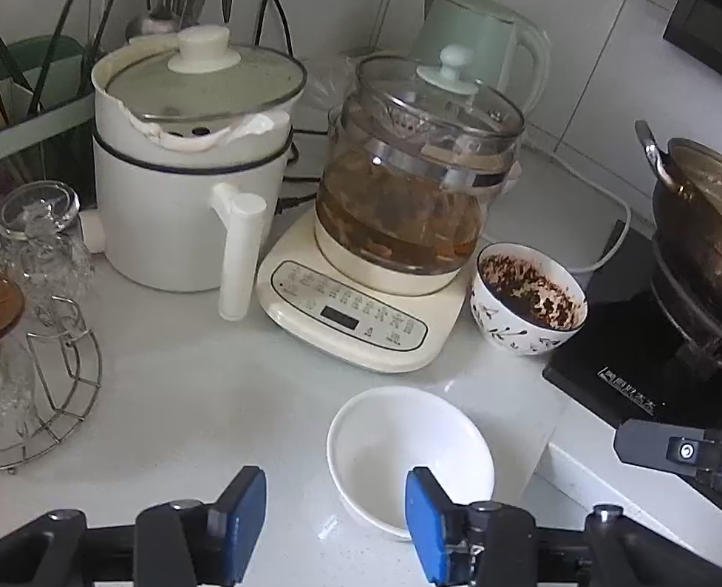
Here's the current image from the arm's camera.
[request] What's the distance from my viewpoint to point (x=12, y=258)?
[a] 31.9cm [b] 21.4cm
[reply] a
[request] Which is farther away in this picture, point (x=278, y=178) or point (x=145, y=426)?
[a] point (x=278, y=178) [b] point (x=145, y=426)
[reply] a
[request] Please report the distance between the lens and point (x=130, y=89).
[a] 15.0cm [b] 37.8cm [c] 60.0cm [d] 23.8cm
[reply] b
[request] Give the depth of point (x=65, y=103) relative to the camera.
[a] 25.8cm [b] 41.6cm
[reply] b
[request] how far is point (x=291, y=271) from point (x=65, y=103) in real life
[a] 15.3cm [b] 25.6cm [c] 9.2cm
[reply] b
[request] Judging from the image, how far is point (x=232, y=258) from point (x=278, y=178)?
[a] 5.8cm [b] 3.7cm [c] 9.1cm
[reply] c
